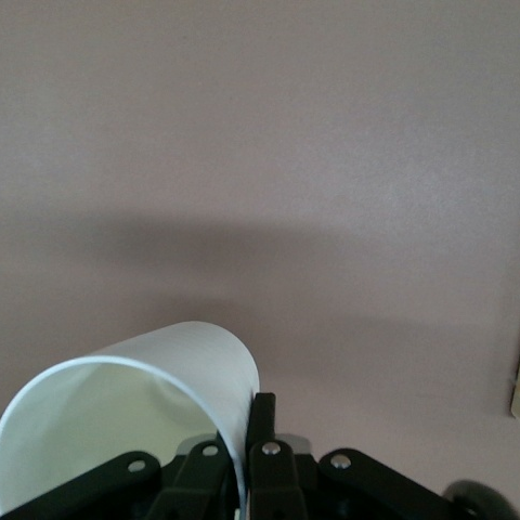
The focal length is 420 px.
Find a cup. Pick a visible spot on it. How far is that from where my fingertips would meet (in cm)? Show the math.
Where the fingertips would meet: at (250, 414), depth ≈ 16.4 cm
Cup: at (98, 408), depth ≈ 16.4 cm
Ahead = object depth − fingertip depth = 16.4 − 16.4 = 0.0 cm
Right of the fingertips ≈ -6.0 cm
Down from the fingertips ≈ -0.2 cm
Straight-line distance = √(ahead² + right² + down²) = √(0.0² + (-6.0)² + (-0.2)²) = 6.0 cm
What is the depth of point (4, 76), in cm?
27.7
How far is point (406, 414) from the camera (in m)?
0.283
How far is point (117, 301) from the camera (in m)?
0.289
